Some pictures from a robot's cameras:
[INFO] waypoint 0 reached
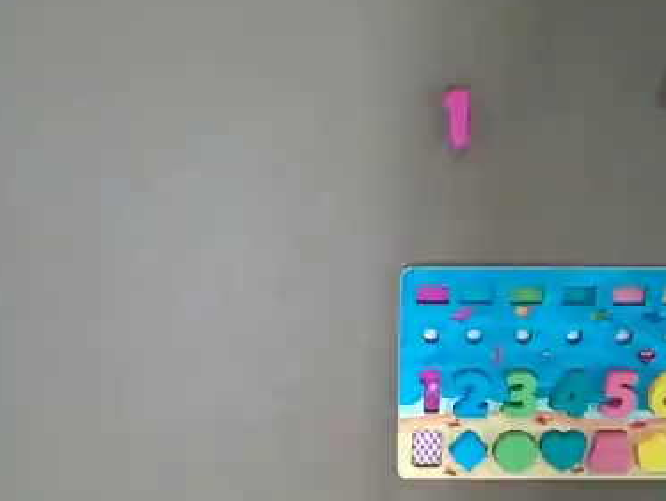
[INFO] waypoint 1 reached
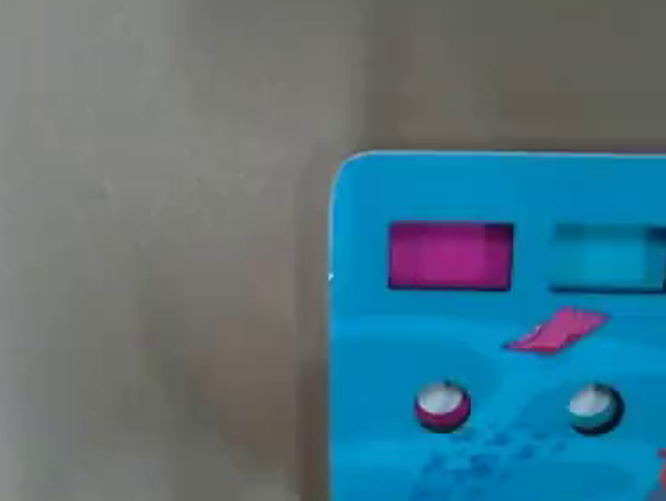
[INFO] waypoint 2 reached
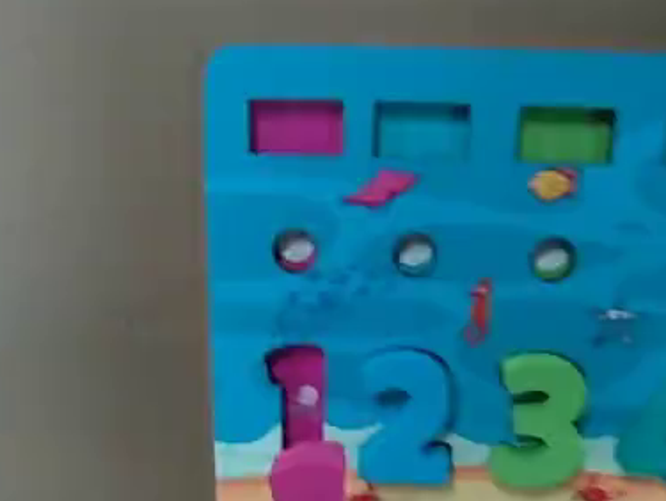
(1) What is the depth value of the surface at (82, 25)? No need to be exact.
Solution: 8 inches
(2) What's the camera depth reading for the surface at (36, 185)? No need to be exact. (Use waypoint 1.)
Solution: 6 inches
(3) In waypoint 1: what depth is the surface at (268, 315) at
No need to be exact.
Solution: 6 inches
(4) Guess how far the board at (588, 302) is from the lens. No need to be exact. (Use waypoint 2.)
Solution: 7 inches
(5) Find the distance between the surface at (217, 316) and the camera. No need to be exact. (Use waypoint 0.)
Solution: 21 inches
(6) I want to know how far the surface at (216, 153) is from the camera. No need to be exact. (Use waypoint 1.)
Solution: 6 inches
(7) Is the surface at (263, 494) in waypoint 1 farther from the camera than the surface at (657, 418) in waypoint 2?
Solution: No
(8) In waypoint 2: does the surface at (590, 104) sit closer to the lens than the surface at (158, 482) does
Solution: Yes
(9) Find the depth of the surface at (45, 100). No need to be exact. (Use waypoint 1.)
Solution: 6 inches
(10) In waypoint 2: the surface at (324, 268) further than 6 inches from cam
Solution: Yes
